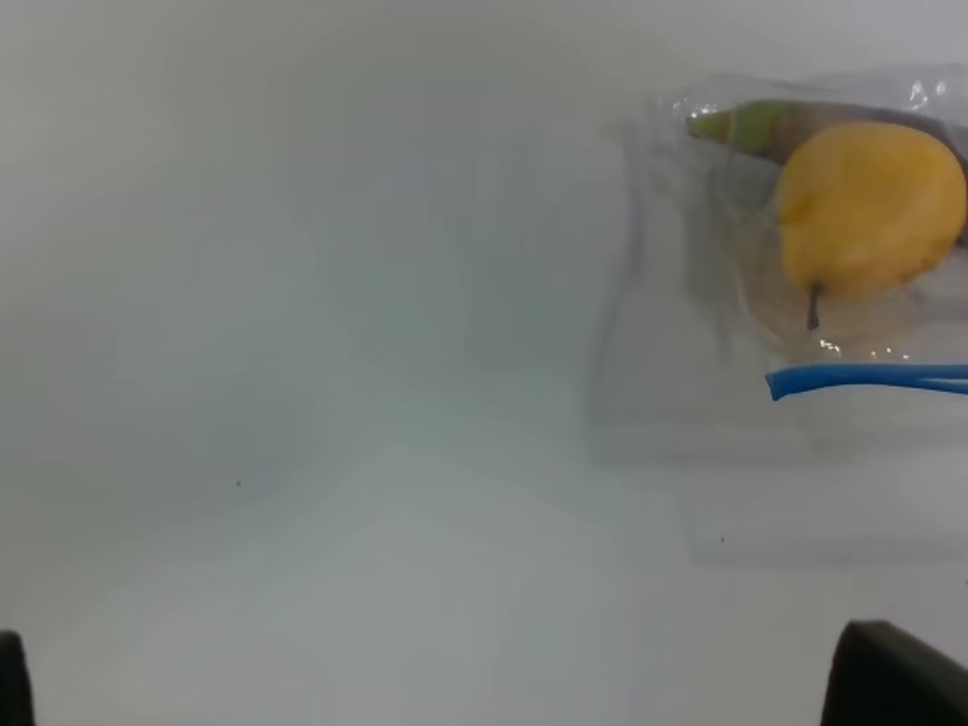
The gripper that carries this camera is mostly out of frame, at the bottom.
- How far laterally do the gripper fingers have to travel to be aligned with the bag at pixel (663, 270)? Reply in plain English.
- Centering the tool tip on the bag at pixel (663, 270) calls for a sideways translation of 0.119m right.
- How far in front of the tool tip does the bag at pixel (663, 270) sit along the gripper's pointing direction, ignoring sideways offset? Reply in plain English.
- The along-axis distance from the fingertips to the bag at pixel (663, 270) works out to 0.391m.
